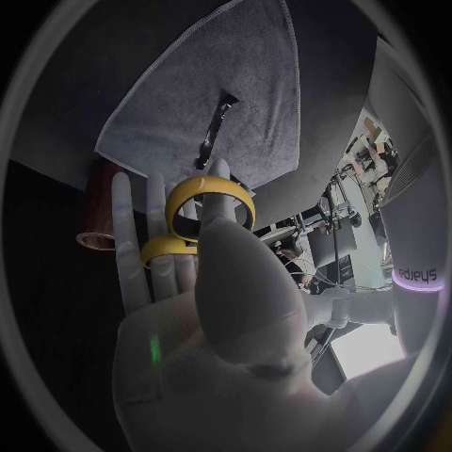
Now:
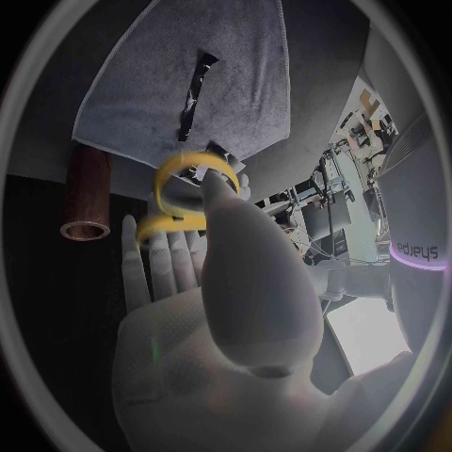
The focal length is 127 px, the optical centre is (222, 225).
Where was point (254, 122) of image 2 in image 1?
[266, 156]
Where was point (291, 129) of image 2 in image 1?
[299, 161]
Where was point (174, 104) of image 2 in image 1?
[196, 136]
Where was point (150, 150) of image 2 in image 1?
[169, 174]
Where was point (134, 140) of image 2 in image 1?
[155, 163]
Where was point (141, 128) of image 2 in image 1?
[163, 153]
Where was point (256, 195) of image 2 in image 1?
[264, 221]
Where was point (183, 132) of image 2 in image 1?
[201, 161]
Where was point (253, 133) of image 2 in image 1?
[265, 165]
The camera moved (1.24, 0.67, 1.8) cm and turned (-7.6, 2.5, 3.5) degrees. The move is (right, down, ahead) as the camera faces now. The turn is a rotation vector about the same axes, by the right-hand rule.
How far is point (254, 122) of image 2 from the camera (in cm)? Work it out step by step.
In image 1: (266, 156)
Lens distortion: too large to triangulate
Estimated depth ≈ 21.8 cm
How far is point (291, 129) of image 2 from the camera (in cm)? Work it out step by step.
In image 1: (299, 161)
Lens distortion: too large to triangulate
Estimated depth ≈ 25.5 cm
